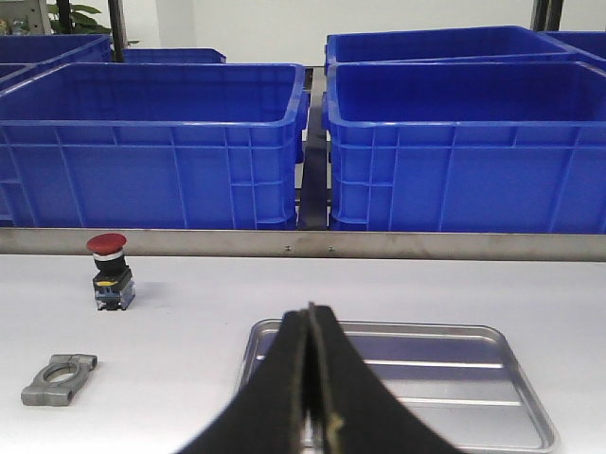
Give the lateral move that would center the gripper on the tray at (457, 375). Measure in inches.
Right by 5.1 inches

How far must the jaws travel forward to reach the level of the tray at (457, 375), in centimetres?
Around 22.7 centimetres

